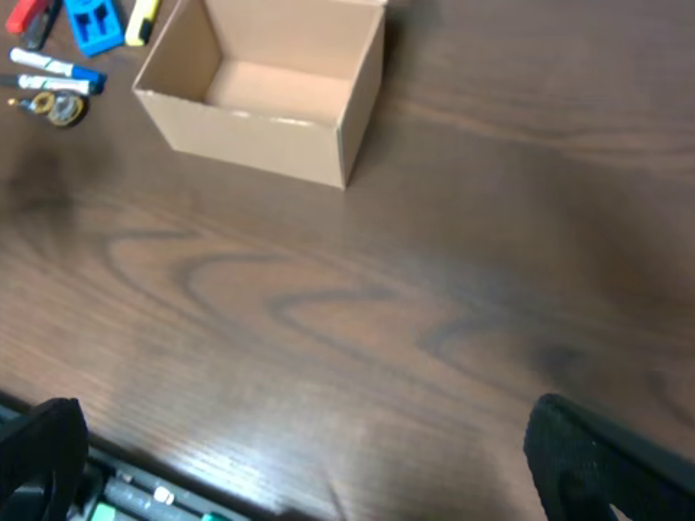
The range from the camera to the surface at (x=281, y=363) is 40.2 centimeters.
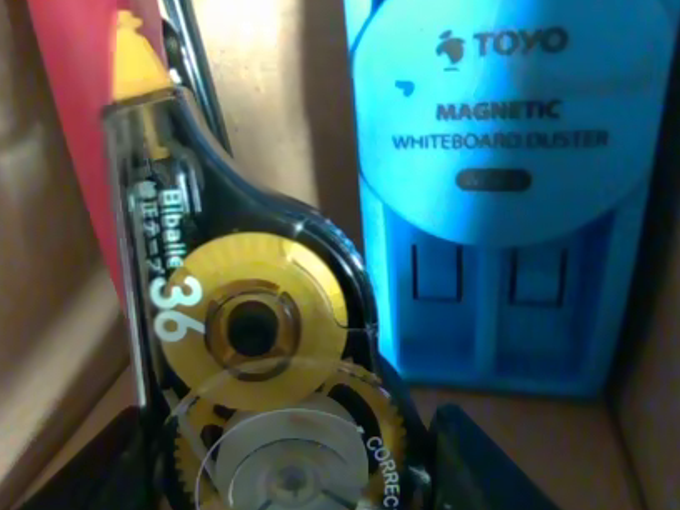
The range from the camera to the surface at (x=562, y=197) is 10.2 centimeters.
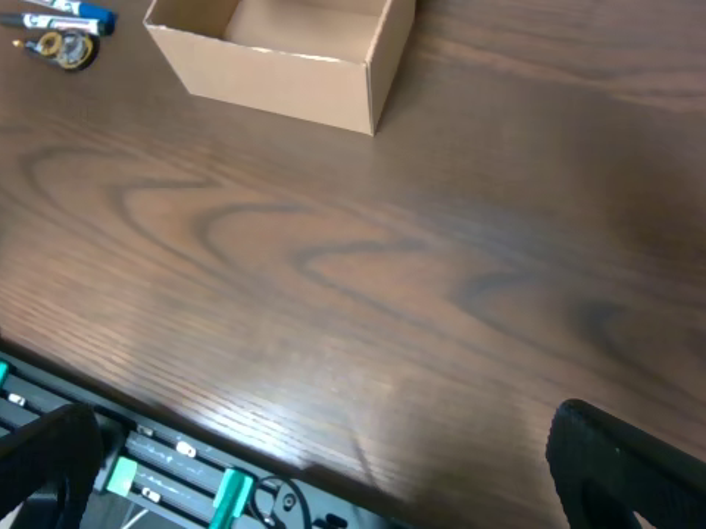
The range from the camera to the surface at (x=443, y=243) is 40.5 centimeters.
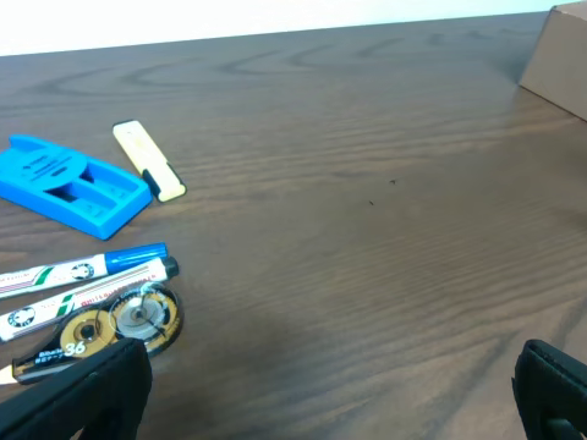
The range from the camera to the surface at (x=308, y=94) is 46.6 centimeters.
